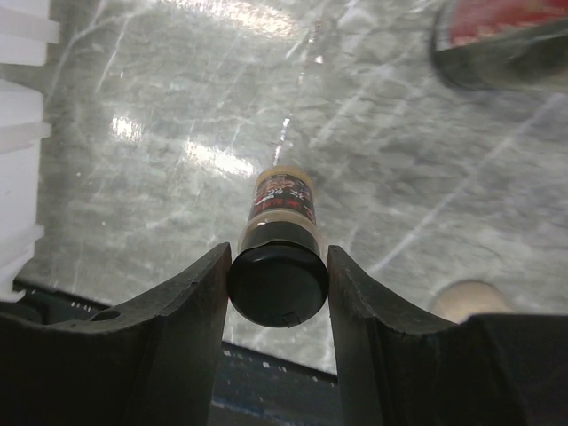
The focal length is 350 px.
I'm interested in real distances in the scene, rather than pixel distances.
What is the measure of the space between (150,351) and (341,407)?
330mm

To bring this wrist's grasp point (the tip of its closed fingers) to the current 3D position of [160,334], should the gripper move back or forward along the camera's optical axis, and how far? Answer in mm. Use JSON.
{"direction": "back", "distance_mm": 79}

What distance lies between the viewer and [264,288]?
5.35 inches

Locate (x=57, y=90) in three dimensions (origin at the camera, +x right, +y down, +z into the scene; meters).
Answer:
(-0.175, -0.091, 0.259)

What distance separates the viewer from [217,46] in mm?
241

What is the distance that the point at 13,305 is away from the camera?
12.46 inches

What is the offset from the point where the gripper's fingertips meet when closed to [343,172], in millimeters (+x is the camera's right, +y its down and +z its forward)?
(45, -48, 115)

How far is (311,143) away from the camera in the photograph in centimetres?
25.8

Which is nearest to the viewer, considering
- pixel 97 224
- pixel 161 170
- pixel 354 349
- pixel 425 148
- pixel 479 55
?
pixel 354 349

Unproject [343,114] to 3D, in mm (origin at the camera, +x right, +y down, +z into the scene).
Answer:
(37, -69, 250)

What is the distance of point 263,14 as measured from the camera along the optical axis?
0.232m

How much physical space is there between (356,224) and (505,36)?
0.163 meters

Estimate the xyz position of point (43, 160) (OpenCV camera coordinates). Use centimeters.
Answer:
(-20.0, -4.1, 27.8)

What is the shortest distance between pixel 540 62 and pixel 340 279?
0.113 m

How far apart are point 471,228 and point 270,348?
0.204 meters

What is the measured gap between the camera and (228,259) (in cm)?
13.8

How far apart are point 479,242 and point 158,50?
28.1 centimetres

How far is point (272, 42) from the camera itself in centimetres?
23.7

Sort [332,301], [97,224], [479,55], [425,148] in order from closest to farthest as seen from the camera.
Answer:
[332,301] → [479,55] → [425,148] → [97,224]

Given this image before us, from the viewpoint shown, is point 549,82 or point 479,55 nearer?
point 549,82

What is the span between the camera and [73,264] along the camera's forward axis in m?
0.310

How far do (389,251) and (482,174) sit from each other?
9.0cm

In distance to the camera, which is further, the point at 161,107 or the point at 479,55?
the point at 161,107

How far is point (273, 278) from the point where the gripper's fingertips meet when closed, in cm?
1.7

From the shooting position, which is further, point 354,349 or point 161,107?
point 161,107

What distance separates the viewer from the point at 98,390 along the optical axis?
5.5 cm

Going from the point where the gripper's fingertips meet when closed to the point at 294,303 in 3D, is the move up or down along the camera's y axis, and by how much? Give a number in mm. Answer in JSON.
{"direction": "down", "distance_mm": 18}
